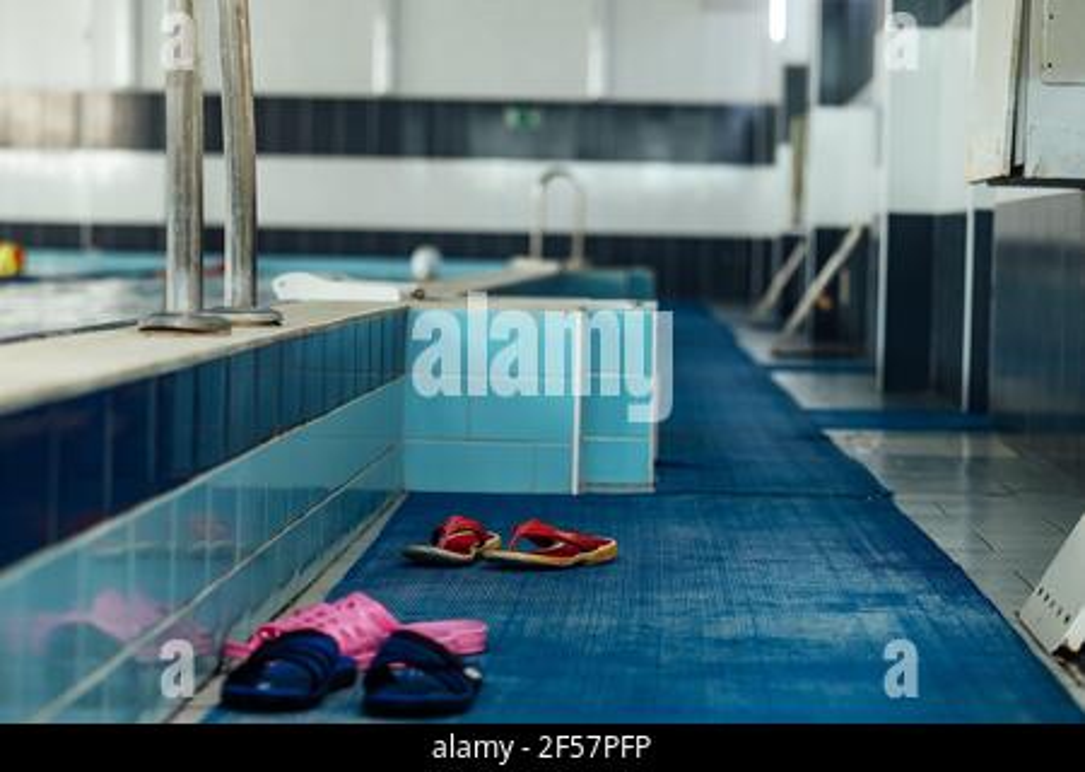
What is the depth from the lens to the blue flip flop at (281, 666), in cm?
370.9
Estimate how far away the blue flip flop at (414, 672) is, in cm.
369.7
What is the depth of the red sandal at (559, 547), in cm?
548.4
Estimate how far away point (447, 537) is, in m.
5.453
